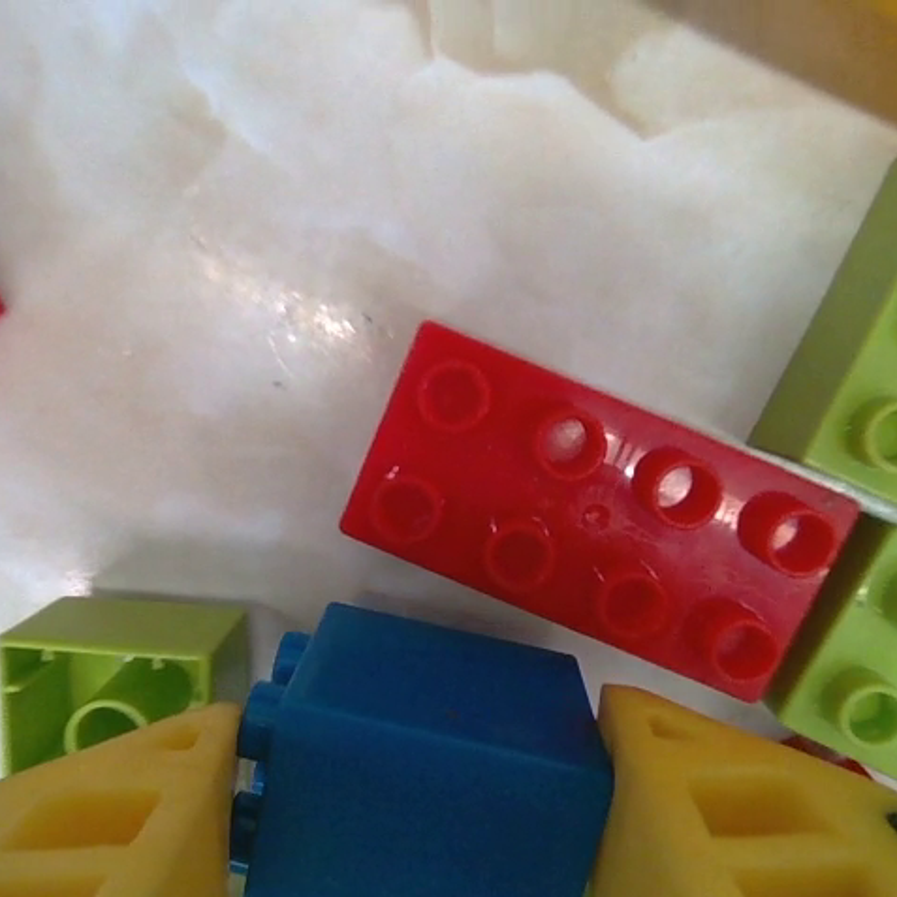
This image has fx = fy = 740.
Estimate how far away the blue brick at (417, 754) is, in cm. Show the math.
Actual size ≈ 3.9 cm
Edge pixels: (243, 754), (606, 754)
Size in the image = 606 - 243 = 363 px
Depth = focal length * actual size / size in the image = 740 * 3.9 / 363 = 8.0 cm
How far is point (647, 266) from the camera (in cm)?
11.3
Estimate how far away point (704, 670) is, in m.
0.098
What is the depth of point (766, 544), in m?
0.093
